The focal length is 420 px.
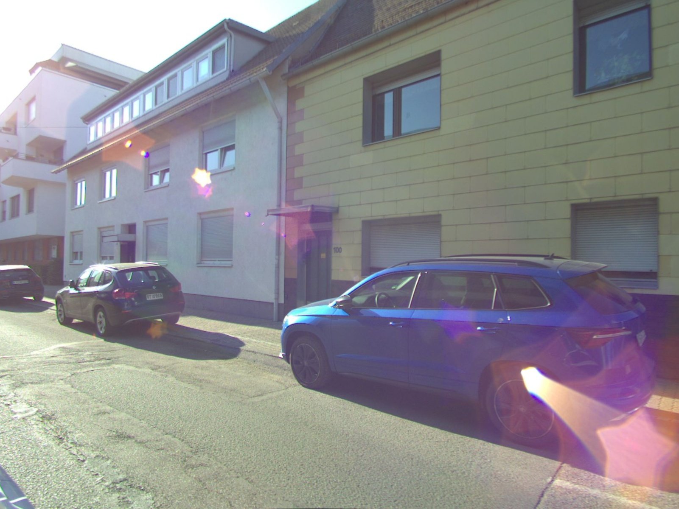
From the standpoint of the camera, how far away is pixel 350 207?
9.11 m

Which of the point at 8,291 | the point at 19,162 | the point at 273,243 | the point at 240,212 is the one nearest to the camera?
the point at 273,243

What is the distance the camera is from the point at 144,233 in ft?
51.3

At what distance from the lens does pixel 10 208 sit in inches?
1184

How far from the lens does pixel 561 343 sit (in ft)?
11.9

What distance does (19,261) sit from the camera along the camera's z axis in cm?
3321

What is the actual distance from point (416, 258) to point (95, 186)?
17.1 meters

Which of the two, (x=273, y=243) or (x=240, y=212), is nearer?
(x=273, y=243)

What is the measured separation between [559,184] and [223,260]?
8967mm

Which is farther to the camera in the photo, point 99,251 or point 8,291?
point 99,251

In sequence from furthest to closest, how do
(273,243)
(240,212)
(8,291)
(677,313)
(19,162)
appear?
(19,162), (8,291), (240,212), (273,243), (677,313)

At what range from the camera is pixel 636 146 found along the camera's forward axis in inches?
234

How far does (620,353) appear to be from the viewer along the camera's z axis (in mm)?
3411

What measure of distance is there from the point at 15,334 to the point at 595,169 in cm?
1369

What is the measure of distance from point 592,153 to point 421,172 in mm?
2749

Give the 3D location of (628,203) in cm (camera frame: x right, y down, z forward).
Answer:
(392, -68, 596)

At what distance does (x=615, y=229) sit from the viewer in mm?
6276

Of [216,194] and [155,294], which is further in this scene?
[216,194]

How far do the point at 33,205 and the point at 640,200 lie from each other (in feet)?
107

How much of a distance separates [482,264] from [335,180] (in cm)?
376

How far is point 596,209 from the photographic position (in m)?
6.22

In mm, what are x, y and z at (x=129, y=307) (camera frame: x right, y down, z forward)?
(-4518, 1107, 8881)

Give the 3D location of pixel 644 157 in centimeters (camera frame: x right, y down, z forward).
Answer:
(407, -127, 587)
